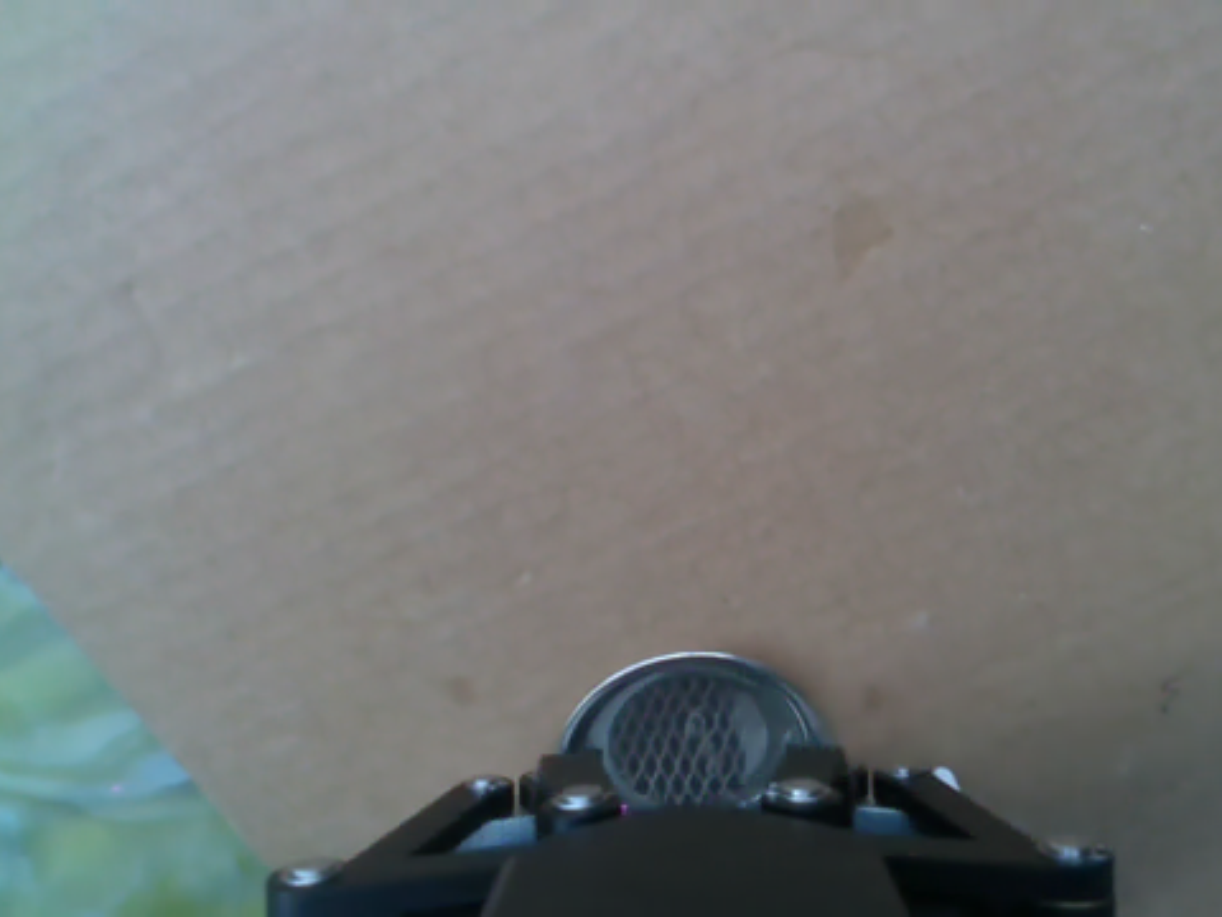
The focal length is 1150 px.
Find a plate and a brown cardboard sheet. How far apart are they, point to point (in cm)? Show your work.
Plate: at (686, 727), depth ≈ 24.1 cm
Brown cardboard sheet: at (653, 357), depth ≈ 22.8 cm
Difference across the image ≈ 7.7 cm
Depth difference = 24.1 − 22.8 = 1.3 cm
Straight-line distance = √(difference across the image² + depth difference²) = √(7.7² + 1.3²) = 7.8 cm
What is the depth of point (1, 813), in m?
0.27
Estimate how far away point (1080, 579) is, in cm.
25.8
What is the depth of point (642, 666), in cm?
25.2
